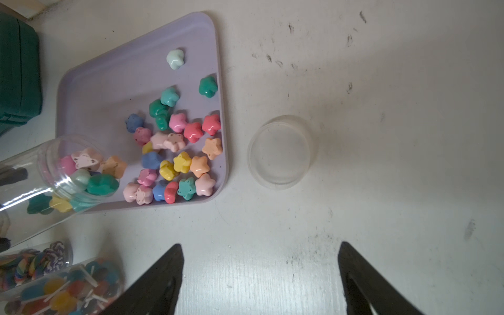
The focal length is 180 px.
Must the jaws be moved left so they line up with the tray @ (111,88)?
yes
Give the horizontal offset in the image from the fingertips to the jar @ (48,178). Measure in centimetres.
left by 20.2
What's the depth of the tray in this frame (centimetres)? Number only.
28.1
What forward distance along the gripper's pointing direction separates the fingertips from the jar @ (48,178) (centimetres)? Number only.
7.8
In the gripper's camera frame: up or down to point at the tray?
up
